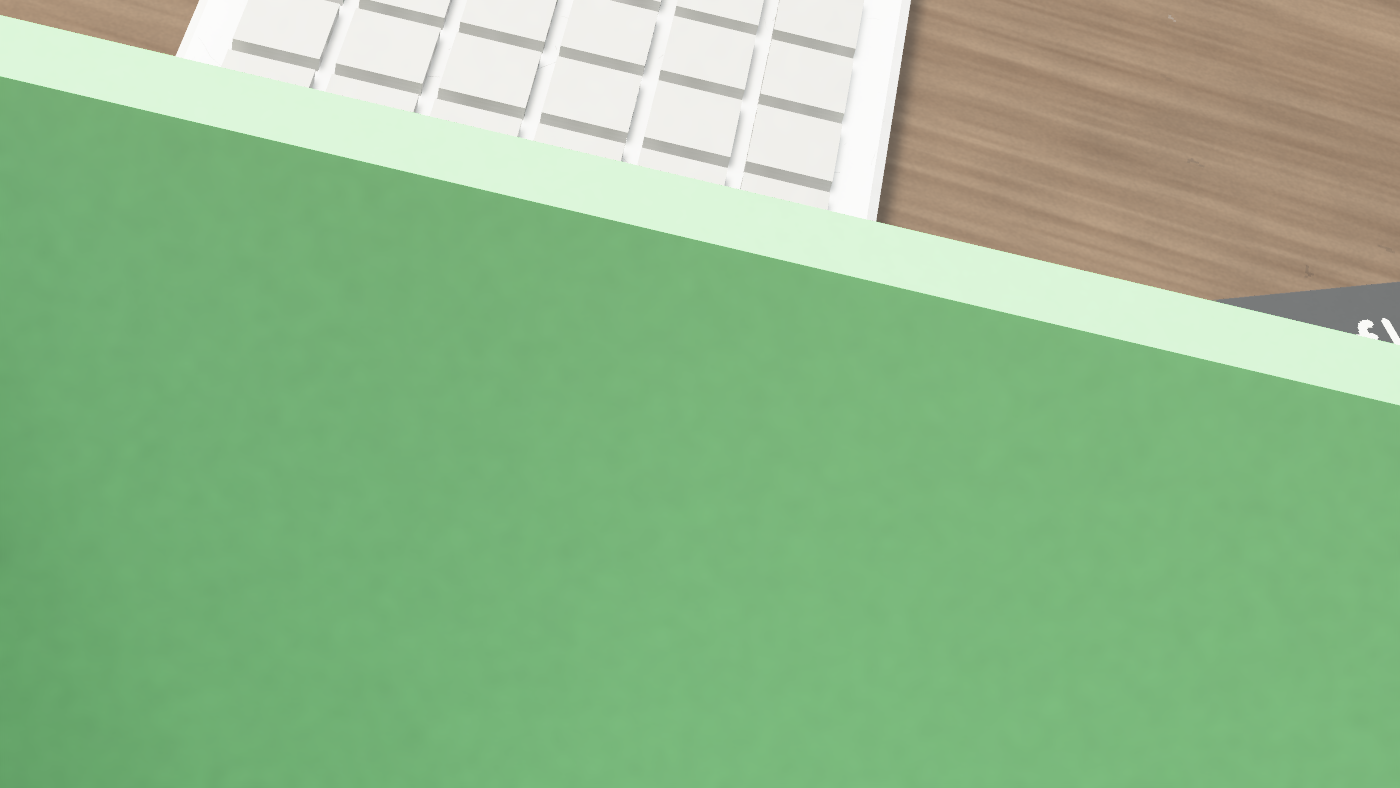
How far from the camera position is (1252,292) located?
555 millimetres

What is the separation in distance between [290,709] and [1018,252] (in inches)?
11.91

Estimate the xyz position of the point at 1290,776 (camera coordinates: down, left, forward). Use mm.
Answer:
(33, -52, 255)

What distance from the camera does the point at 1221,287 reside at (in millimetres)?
554

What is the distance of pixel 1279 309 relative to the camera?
446 millimetres

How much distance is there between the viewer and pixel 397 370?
23.5 cm

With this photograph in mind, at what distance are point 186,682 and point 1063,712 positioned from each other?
8.0cm

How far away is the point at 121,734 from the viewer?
10.88 inches

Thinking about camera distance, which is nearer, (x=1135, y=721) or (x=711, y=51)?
(x=1135, y=721)

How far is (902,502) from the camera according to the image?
0.237m

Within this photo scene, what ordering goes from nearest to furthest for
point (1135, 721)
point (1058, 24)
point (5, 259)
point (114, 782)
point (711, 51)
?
point (5, 259) → point (1135, 721) → point (114, 782) → point (711, 51) → point (1058, 24)

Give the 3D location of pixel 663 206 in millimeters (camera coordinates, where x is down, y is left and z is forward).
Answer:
(-14, 3, 221)

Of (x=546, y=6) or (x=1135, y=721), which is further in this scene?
(x=546, y=6)

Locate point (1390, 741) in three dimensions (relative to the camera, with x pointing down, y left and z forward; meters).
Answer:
(0.030, -0.059, 0.250)

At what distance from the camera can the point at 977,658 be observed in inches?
9.84

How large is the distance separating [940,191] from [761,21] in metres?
0.047

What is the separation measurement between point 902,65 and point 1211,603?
0.350 meters

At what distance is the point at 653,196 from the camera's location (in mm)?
222

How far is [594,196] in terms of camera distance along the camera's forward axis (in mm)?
221

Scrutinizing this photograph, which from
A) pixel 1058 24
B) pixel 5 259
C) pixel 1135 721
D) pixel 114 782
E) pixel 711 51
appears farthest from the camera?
pixel 1058 24

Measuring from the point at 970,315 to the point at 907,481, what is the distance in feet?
0.064

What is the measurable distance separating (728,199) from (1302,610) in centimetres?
6.0

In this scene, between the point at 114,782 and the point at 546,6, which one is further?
the point at 546,6
